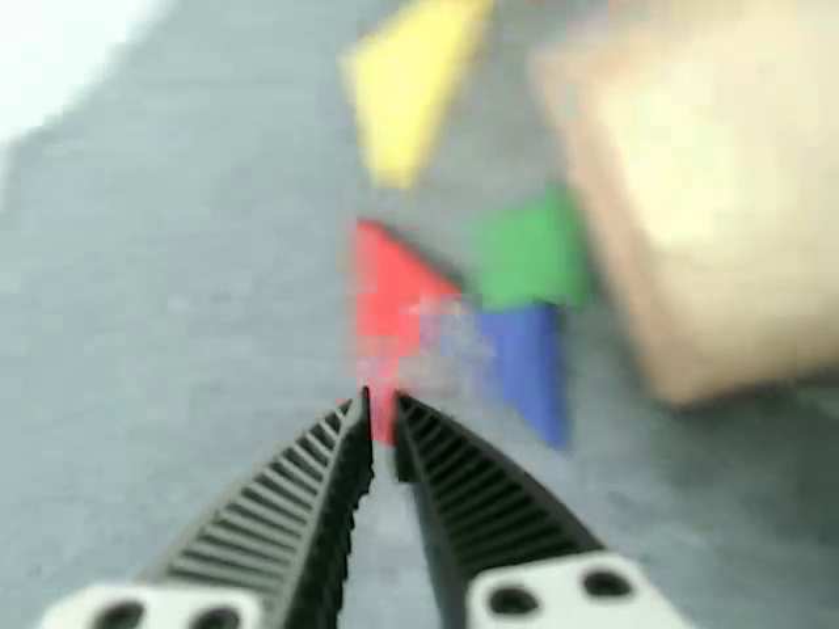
The blue triangle near (522, 334): how wide?
My estimate is 0.9 inches.
Depth check: which is nearer the camera, the red triangle near (397, 288) or the blue triangle near (522, 334)?
That would be the blue triangle.
Need the farther of the yellow triangle near (407, 68) and the green square from the camera.
The yellow triangle, by depth.
What is the maximum extent of the blue triangle near (522, 334)?
Somewhere around 1.6 inches.
